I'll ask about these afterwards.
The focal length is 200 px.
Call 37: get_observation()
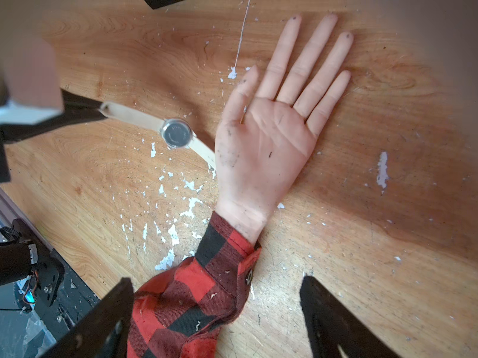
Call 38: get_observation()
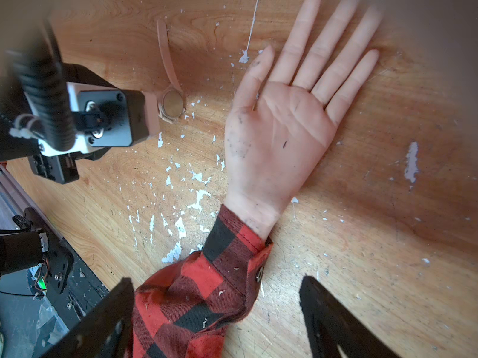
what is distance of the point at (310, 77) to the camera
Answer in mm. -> 172 mm
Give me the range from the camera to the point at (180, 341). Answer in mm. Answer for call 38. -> 178 mm
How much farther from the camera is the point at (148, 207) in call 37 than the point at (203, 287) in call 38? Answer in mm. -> 95 mm
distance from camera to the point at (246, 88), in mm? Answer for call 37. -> 181 mm
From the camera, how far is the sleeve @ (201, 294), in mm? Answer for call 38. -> 170 mm
